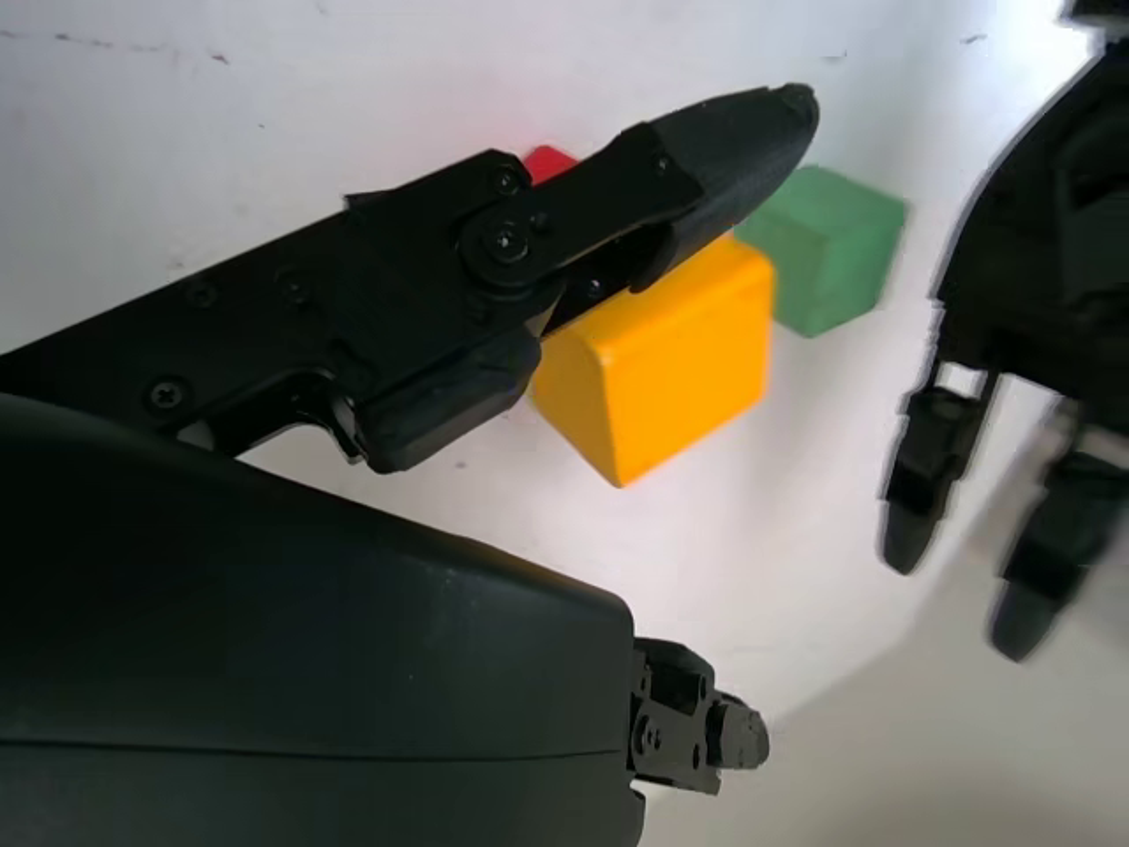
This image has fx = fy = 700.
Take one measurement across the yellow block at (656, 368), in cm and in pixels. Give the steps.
Physical size ≈ 5.9 cm
Edge pixels: (558, 431), (772, 294)
Apparent size = √((772 - 558)² + (431 - 294)²) = 254 px
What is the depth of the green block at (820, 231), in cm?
26.7
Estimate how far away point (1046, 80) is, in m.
0.35
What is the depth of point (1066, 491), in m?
0.23
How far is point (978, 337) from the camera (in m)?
0.24
